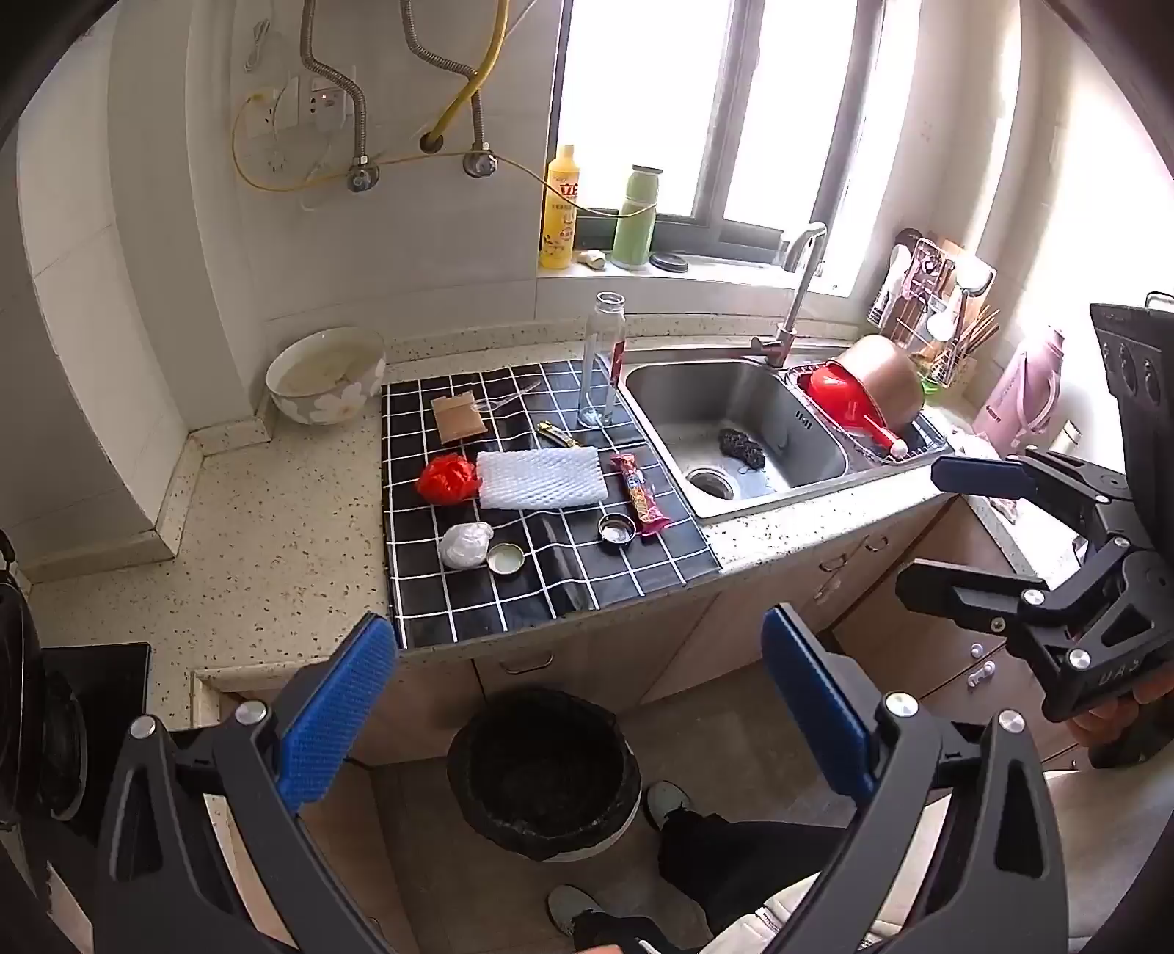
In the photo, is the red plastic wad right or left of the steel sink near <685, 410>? left
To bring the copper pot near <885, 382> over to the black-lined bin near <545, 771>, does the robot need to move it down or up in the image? down
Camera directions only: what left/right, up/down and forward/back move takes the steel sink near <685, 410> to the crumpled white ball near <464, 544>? left: 34.4 cm, down: 22.7 cm and back: 49.4 cm
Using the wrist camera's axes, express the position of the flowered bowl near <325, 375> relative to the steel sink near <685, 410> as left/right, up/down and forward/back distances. left: 63.6 cm, up: 1.3 cm and back: 31.8 cm
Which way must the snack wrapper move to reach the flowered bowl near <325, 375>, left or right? left
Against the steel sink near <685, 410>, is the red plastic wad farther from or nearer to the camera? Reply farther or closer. closer
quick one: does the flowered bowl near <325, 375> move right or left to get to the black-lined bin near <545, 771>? right
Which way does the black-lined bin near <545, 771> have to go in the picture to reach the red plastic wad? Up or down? up
